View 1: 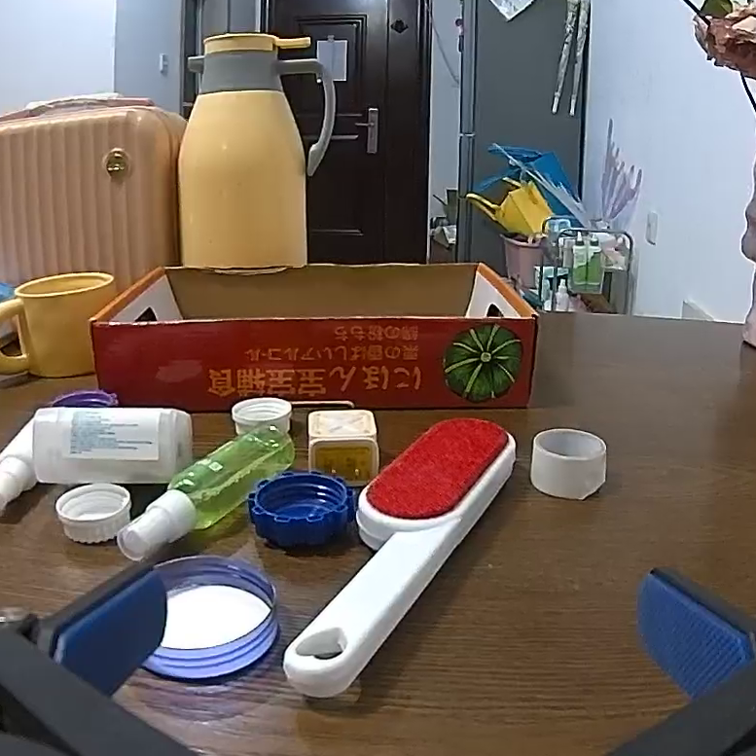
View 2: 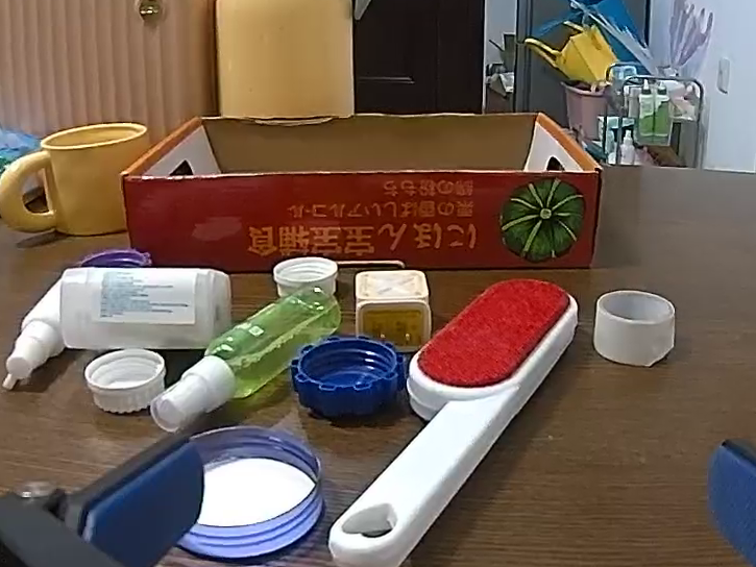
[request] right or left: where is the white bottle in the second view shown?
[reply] Left
